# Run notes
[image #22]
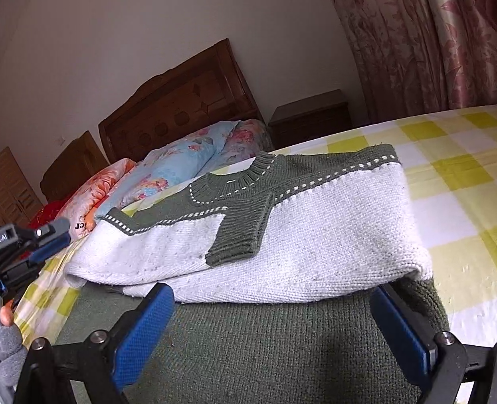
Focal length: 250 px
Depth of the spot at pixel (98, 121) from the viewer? 1976 millimetres
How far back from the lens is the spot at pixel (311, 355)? 117 millimetres
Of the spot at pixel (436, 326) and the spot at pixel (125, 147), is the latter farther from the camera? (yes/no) Yes
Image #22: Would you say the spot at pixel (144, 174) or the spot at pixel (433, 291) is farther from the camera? The spot at pixel (144, 174)
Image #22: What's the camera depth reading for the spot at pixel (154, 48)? 1513 millimetres
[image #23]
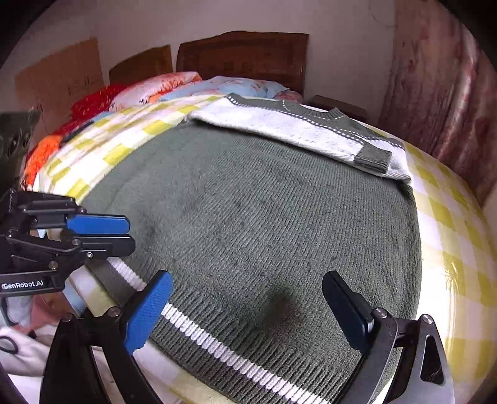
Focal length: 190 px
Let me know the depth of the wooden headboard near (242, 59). 1358 millimetres
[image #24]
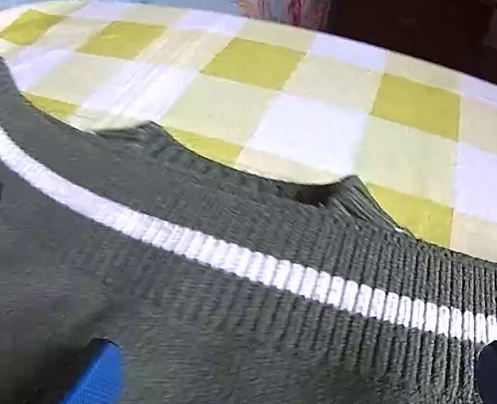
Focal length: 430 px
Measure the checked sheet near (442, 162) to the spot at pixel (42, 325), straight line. 211 millimetres
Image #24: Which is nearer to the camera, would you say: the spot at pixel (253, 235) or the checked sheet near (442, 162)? The spot at pixel (253, 235)
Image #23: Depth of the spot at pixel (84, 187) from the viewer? 231 millimetres
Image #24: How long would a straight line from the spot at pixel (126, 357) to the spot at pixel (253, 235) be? 65 millimetres
